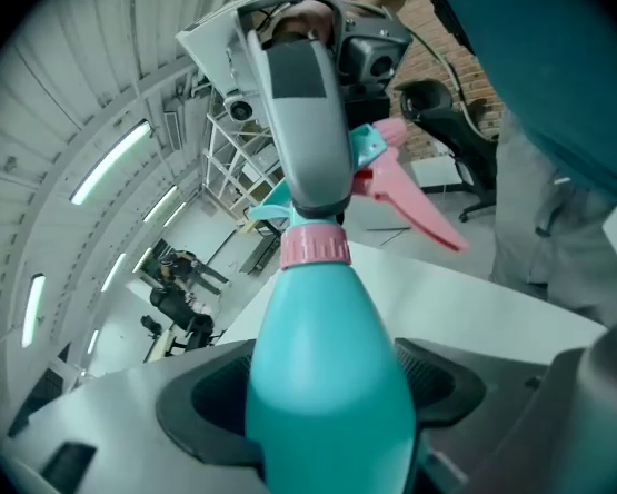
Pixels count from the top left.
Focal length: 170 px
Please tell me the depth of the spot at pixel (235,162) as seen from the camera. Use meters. Looks like 2.120 meters.
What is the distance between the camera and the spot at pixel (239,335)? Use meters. Approximately 0.515 meters.
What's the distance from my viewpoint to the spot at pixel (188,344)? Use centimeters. Close to 162.4 centimeters.
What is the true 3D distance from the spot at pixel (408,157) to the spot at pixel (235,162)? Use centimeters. Estimated: 210.2 centimeters.
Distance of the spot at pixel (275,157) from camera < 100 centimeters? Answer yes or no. no
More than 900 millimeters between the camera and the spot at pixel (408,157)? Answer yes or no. yes
